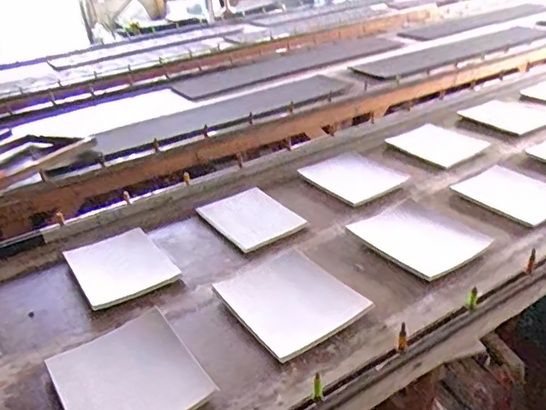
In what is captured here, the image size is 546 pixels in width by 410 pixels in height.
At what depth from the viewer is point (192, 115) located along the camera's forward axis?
2.298 meters

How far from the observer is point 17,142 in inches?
77.25

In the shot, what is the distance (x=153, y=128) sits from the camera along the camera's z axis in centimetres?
209.2

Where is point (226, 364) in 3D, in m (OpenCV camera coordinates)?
(-0.089, 0.301, 0.983)

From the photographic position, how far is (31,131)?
204.3cm

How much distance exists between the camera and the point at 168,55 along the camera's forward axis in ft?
9.020

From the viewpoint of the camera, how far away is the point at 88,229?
55.69 inches

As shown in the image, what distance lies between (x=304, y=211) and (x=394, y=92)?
3.342ft

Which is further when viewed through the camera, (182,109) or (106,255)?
(182,109)

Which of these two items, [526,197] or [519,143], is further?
[519,143]

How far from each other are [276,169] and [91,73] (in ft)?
4.909

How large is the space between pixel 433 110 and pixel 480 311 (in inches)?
41.51

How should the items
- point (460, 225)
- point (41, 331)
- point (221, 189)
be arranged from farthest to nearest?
point (221, 189) → point (460, 225) → point (41, 331)

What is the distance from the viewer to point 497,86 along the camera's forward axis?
2.039 meters

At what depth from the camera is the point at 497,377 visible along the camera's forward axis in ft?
4.603

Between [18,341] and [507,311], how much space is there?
3.202 ft

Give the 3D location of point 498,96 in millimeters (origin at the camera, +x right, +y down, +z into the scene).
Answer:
(845, -405, 1958)

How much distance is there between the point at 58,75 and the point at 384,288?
2.205 metres

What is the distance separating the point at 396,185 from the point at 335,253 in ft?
1.169

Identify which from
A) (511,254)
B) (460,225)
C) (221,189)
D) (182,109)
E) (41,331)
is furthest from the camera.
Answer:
(182,109)

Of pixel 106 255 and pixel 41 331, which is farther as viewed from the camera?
pixel 106 255

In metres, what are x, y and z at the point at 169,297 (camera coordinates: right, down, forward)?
(-0.223, 0.201, 1.120)

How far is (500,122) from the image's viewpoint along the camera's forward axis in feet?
5.957
